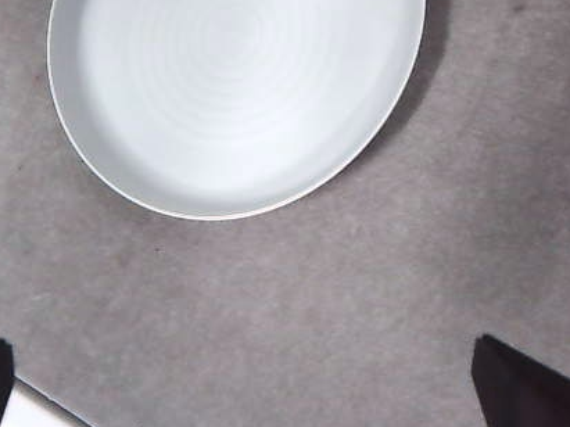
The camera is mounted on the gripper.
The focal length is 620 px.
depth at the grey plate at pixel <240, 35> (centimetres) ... 30
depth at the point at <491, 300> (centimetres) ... 26
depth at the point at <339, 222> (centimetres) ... 28
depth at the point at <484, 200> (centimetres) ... 27
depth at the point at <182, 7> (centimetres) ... 31
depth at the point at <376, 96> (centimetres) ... 27
